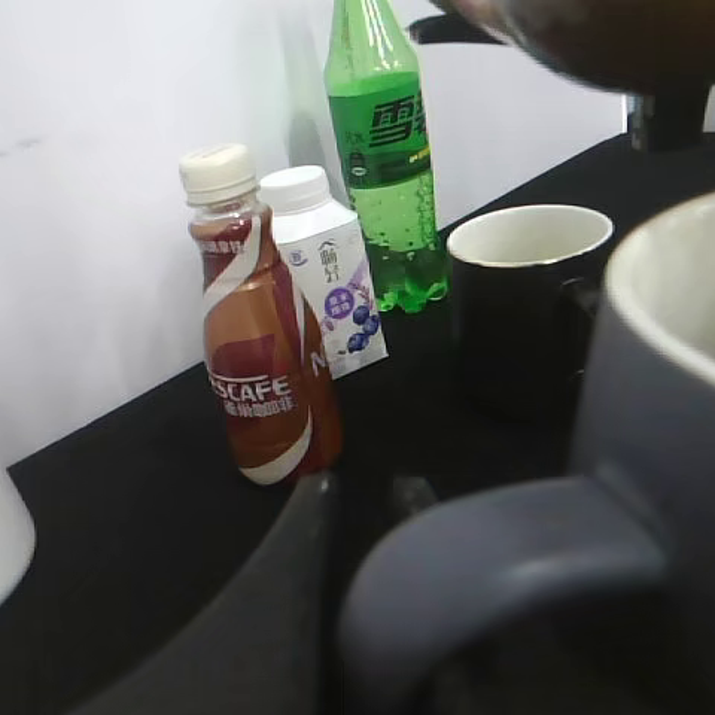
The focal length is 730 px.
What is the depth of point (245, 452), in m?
0.347
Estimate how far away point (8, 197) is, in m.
0.395
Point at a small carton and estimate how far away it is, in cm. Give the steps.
Location: (332, 267)
Endpoints: (290, 169), (372, 364)
Span in pixels = sqrt((372 - 290)^2 + (364 - 169)^2) = 212 px
Physical span: about 12.5 cm
Depth = focal length * physical span / span in pixels = 730 * 12.5 / 212 = 43.0 cm
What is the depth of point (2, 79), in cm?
38.2
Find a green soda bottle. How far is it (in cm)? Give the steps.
Location: (382, 163)
Endpoints: (341, 162), (429, 149)
Span in pixels = sqrt((429 - 341)^2 + (162 - 149)^2) = 89 px
Physical span: about 5.7 cm
Depth = focal length * physical span / span in pixels = 730 * 5.7 / 89 = 46.8 cm
